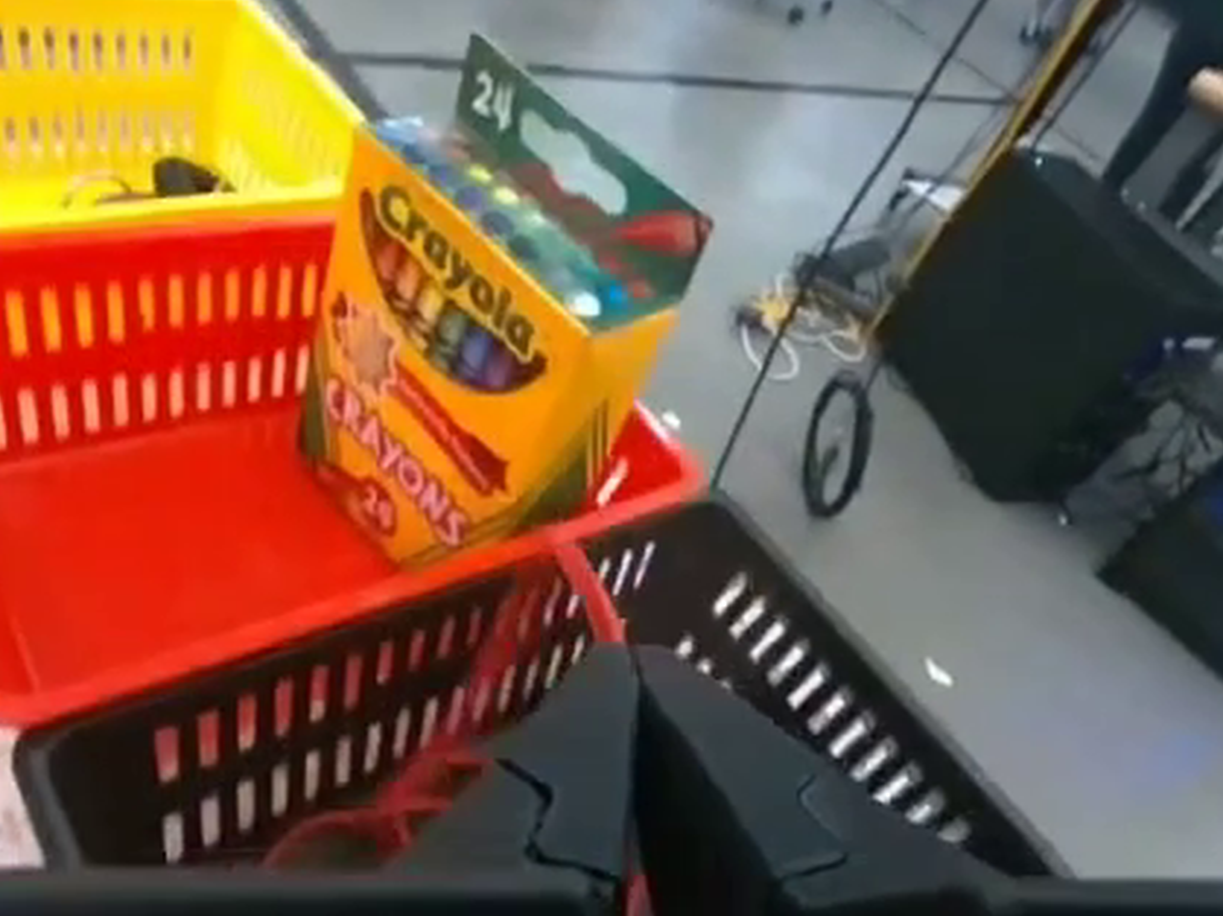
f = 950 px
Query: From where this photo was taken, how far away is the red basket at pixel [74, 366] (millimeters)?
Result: Approx. 222 millimeters.
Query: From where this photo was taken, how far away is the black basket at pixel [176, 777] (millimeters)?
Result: Approx. 160 millimeters.
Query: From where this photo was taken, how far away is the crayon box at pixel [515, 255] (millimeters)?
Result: Approx. 179 millimeters.
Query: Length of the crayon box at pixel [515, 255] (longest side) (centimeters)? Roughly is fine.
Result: Approx. 11 centimeters.
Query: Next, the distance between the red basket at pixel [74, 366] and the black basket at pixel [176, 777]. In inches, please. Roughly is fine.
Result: Approx. 4 inches.
